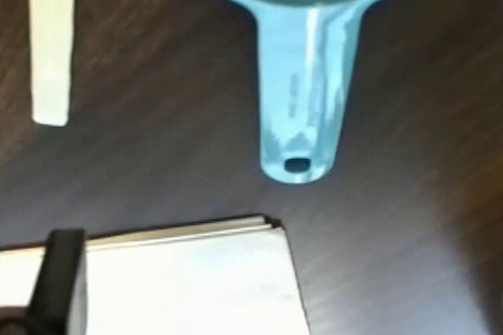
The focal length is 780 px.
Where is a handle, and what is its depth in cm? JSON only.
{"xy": [309, 36], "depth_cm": 18.2}
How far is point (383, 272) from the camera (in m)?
0.286
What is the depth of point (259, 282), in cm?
29.4
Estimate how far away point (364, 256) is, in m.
0.281
